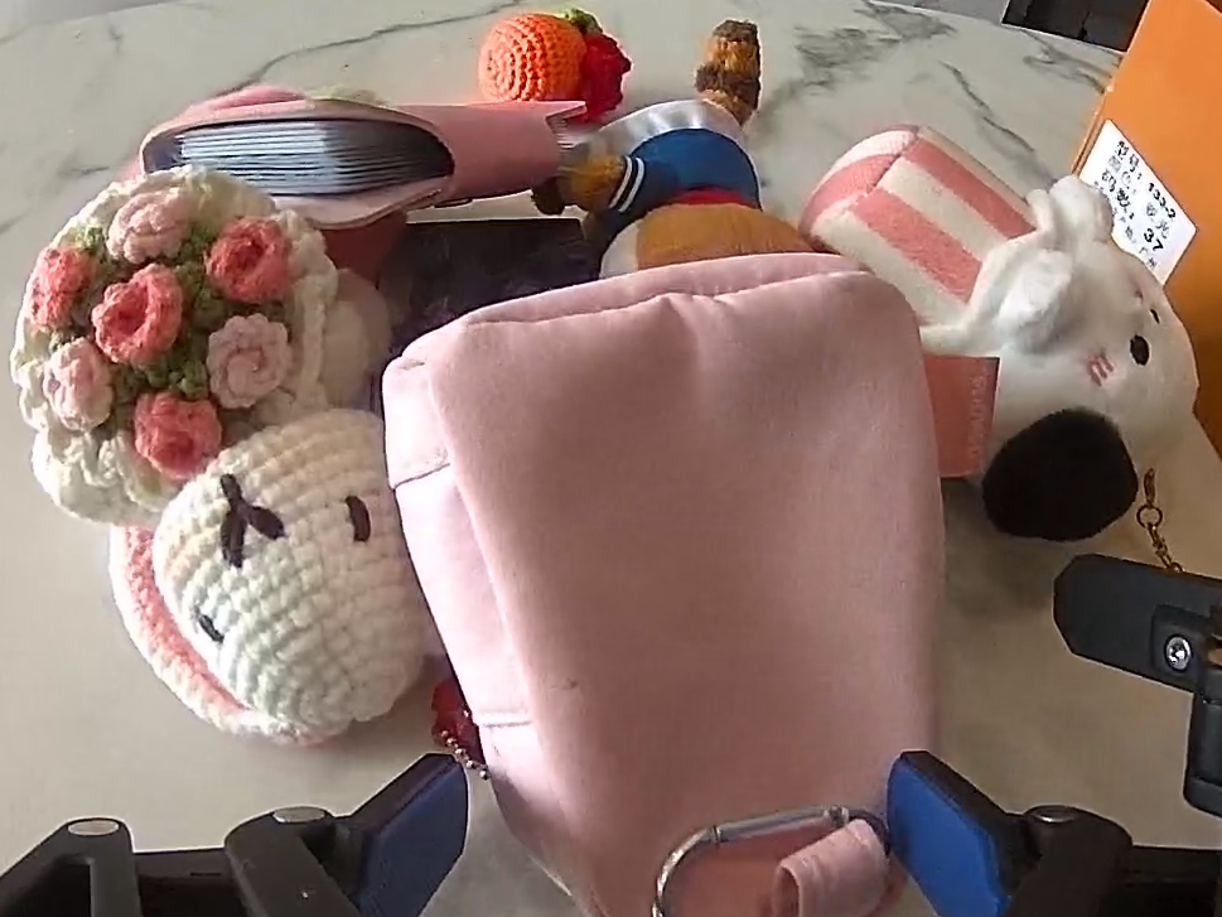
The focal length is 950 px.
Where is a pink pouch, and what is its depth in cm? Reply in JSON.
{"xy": [667, 487], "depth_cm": 14.0}
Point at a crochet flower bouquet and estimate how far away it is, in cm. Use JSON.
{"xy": [191, 344], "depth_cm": 15.1}
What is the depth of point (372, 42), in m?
0.360
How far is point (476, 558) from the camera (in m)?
0.136
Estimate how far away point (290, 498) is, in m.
0.154
